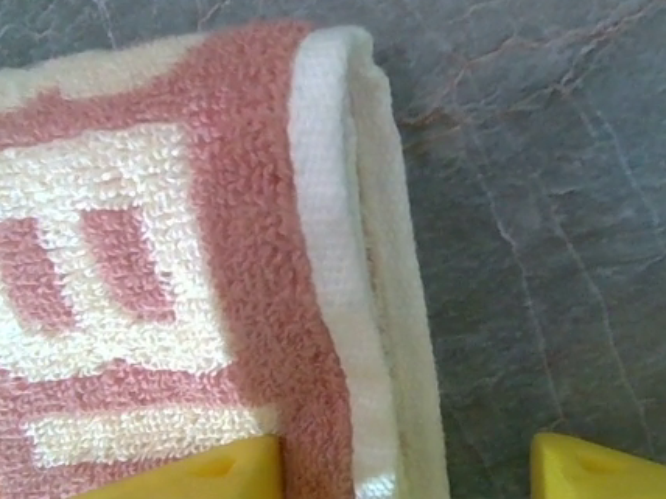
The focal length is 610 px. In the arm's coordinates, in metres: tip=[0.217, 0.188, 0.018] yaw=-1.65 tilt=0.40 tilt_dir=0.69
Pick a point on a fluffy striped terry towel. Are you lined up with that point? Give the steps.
Fluffy striped terry towel: at (157, 268)
Where the gripper would land: (404, 464)
Error right in the image ≈ -0.034 m
Error up in the image ≈ 0.030 m
Image right, in the arm's axes = (cos(yaw), sin(yaw)) = (cos(-1.65), sin(-1.65)) = (-0.079, -0.997)
Image up, in the arm's axes = (-sin(yaw), cos(yaw)) = (0.997, -0.079)
Move = error right × image right + error up × image up = -0.034 × (-0.079, -0.997) + 0.030 × (0.997, -0.079) = (0.033, 0.032) m
New position = tip + move = (0.217, 0.188) + (0.033, 0.032) = (0.250, 0.220) m
Distance to move = √(0.033² + 0.032²) = 0.046 m
Lined up (within 0.02 m)? 0.046 ≥ 0.02, so no
